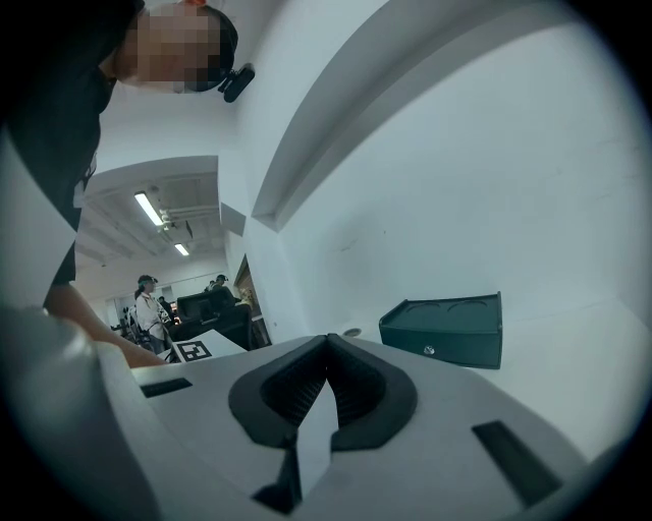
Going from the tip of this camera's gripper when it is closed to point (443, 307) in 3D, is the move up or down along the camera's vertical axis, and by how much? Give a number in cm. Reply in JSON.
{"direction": "down", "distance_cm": 5.0}

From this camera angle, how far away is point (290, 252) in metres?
0.936

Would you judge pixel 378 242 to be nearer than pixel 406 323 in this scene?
No

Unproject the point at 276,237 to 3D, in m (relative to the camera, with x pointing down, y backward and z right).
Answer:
(-0.166, -1.021, -0.346)

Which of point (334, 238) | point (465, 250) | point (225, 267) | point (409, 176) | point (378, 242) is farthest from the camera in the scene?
point (225, 267)

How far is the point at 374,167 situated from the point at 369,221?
0.160 metres

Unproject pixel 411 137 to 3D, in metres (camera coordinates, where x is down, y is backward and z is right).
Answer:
(-0.304, -0.291, 0.205)

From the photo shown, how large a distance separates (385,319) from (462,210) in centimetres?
29.9

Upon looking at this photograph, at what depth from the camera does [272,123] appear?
496 mm

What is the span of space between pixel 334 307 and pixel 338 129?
72.0 centimetres

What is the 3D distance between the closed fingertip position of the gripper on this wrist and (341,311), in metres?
0.580

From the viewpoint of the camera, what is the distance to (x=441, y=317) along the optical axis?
25.6 cm

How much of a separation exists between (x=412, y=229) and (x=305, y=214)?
0.507 metres

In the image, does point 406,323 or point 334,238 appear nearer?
point 406,323

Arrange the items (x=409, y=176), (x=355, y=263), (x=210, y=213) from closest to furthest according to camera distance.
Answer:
(x=409, y=176) < (x=355, y=263) < (x=210, y=213)

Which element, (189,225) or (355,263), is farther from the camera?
(189,225)

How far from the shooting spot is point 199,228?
341.3 centimetres

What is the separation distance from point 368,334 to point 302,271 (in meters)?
0.525

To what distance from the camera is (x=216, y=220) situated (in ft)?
11.341

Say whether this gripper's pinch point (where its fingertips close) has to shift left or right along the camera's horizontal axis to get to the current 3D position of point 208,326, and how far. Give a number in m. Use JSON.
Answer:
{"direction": "left", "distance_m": 0.641}

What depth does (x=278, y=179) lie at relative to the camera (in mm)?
682

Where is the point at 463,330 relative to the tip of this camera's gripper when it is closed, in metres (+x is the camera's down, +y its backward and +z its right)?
(0.056, -0.081, 0.223)

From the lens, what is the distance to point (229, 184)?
2.986ft

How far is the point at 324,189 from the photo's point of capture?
578 mm

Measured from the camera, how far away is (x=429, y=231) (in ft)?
1.068

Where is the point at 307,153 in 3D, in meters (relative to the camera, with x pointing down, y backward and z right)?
(-0.455, -0.566, -0.084)

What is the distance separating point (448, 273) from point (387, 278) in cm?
17.4
